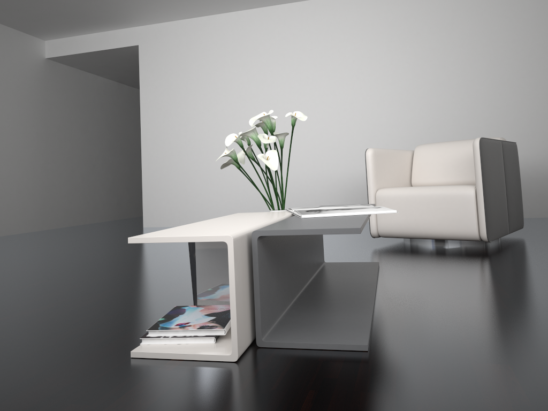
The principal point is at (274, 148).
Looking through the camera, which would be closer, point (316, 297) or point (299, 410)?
point (299, 410)

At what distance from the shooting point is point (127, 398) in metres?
1.00

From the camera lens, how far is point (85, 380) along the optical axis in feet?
3.65

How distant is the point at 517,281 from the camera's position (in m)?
1.91

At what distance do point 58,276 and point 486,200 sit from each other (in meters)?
2.43

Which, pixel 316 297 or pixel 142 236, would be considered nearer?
pixel 142 236

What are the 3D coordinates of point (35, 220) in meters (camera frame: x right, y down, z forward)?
(-3.00, 0.90, 5.91)

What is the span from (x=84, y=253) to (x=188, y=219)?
2.11 m

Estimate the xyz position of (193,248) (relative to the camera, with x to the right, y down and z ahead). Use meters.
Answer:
(-0.28, 0.35, 1.64)

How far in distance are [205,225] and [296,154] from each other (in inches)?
146

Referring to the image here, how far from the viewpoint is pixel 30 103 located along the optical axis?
596cm

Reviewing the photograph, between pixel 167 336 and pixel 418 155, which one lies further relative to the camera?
pixel 418 155

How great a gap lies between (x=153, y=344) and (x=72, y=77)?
6237mm

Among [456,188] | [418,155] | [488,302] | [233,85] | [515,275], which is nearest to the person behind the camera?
[488,302]

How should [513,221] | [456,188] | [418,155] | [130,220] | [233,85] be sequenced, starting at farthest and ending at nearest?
[130,220] → [233,85] → [418,155] → [513,221] → [456,188]

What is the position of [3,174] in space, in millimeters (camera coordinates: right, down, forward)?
(-3153, 294, 5492)

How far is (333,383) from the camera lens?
1025 mm

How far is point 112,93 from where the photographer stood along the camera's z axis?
768 cm

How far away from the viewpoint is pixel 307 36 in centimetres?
530

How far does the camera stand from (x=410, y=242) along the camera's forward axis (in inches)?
125

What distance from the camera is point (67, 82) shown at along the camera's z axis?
6.66 m

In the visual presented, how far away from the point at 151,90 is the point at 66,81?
166 cm

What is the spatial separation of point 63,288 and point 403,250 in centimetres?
191
